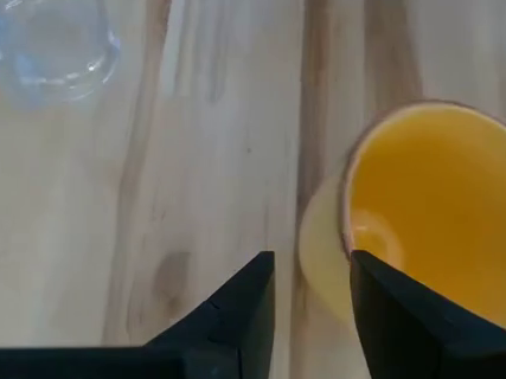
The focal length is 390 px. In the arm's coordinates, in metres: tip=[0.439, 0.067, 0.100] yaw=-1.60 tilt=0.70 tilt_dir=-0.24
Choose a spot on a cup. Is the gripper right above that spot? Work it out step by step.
Cup: pixel (441, 199)
Where the gripper would land: (265, 295)
Error right in the picture ~ 0.070 m
Error up in the picture ~ 0.038 m
Picture right, in the arm's axes = (cos(yaw), sin(yaw)) = (cos(-1.60), sin(-1.60)) = (-0.029, -1.000)
Picture up, in the arm's axes = (-sin(yaw), cos(yaw)) = (1.000, -0.029)
Move = error right * picture right + error up * picture up = 0.070 * (-0.029, -1.000) + 0.038 * (1.000, -0.029) = (0.036, -0.071) m
Target = tip + move = (0.439, 0.067) + (0.036, -0.071) = (0.475, -0.004) m
Length of the move = sqrt(0.036**2 + (-0.071)**2) = 0.080 m
Lined up (within 0.02 m)? 0.080 >= 0.02, so no
